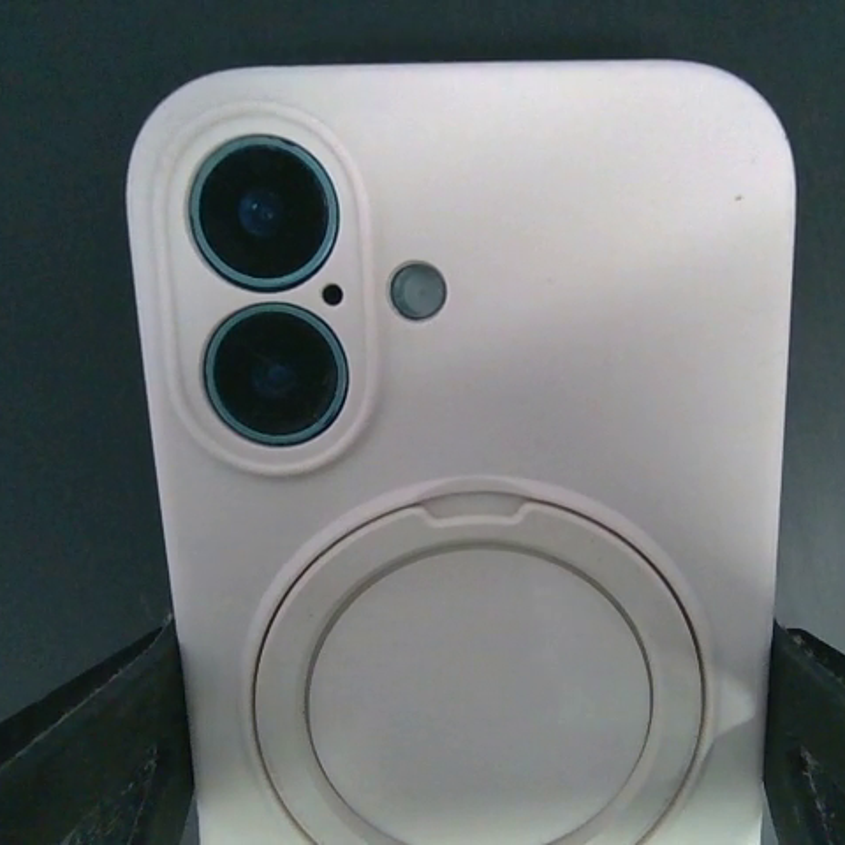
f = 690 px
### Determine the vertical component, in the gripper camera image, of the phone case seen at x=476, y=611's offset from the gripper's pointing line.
1.4 cm up

